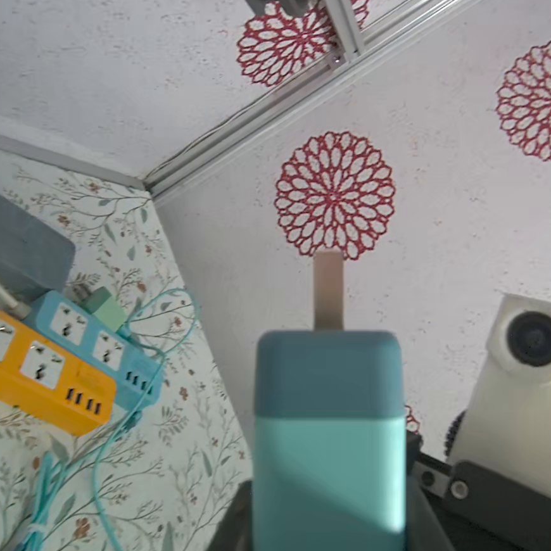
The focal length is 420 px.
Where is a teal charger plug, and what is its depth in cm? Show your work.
Position in the image: (329, 475)
Edge pixels: (252, 484), (406, 484)
Apparent size = 406 - 252 = 154 px
True size: about 2.6 cm
Distance = focal length * true size / apparent size = 420 * 2.6 / 154 = 7.1 cm
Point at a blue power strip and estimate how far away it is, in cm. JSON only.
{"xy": [101, 337], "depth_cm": 44.9}
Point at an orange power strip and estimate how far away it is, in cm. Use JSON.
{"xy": [15, 363], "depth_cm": 35.3}
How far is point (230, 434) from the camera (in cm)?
62.0
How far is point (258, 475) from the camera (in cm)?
7.3
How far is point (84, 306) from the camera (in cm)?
47.1
